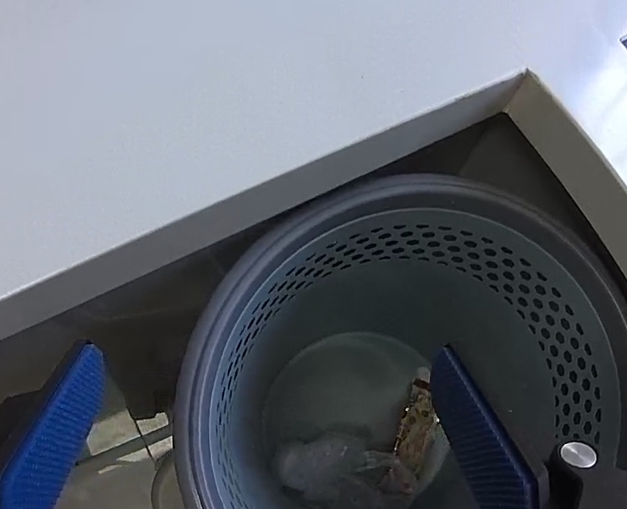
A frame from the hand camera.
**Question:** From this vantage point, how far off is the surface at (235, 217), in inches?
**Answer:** 8.6

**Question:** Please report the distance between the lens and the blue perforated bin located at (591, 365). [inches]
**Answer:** 11.6

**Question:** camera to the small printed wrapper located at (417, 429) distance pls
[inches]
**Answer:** 18.0

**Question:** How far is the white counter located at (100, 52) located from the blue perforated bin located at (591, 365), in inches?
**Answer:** 13.3

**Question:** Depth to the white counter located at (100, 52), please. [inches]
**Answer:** 8.7

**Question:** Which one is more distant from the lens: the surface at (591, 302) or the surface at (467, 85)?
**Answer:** surface at (591, 302)

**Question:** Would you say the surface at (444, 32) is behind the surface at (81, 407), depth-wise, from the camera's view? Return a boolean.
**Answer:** true

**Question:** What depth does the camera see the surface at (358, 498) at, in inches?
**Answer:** 17.4

